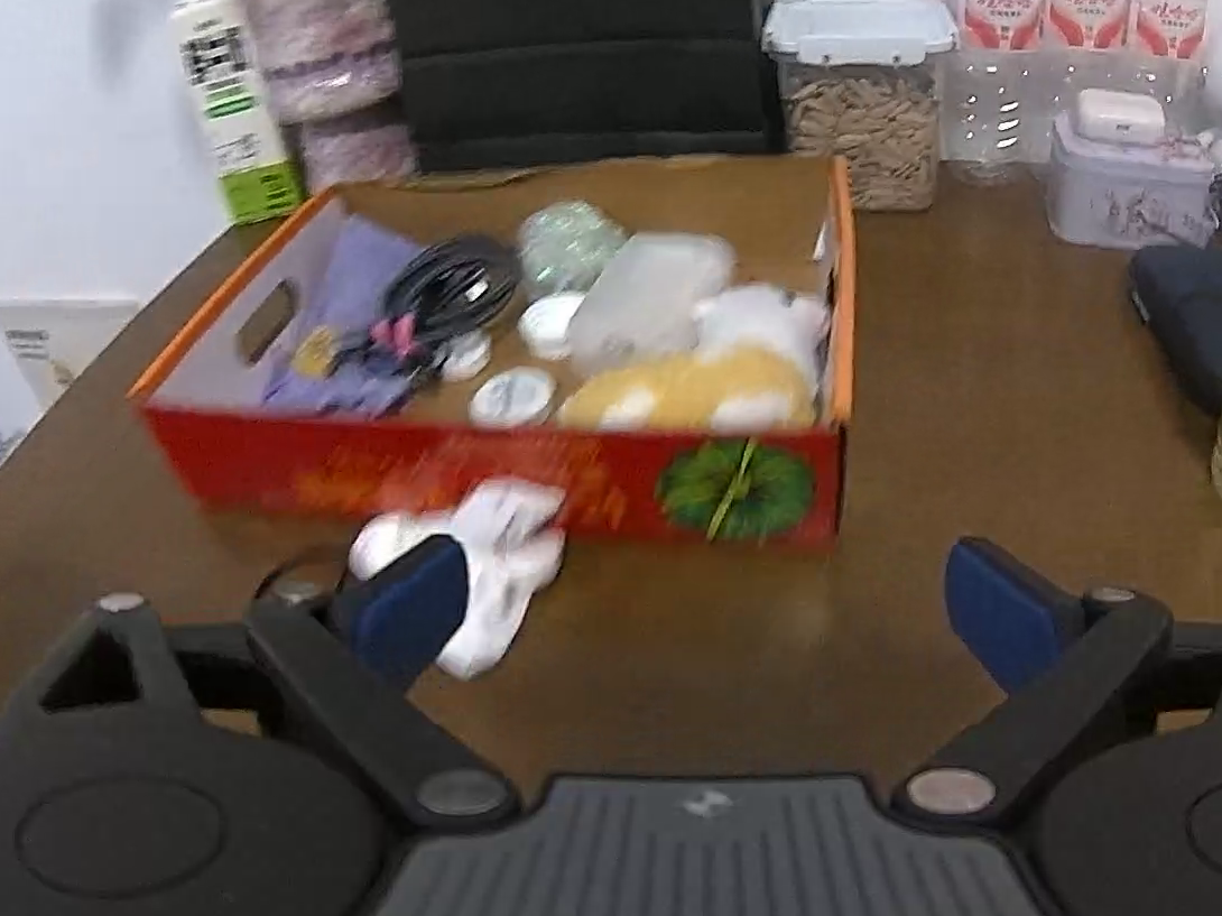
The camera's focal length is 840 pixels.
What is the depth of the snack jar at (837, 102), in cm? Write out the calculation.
Actual size ≈ 9.9 cm
Endpoints: (782, 100), (938, 107)
Apparent size = √((938 − 782)² + (107 − 100)²) = 156 px
Depth = focal length × actual size ÷ apparent size = 840 × 9.9 ÷ 156 = 53.3 cm
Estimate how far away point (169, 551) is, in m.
0.347
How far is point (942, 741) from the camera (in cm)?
25.3
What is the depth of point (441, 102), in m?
0.544
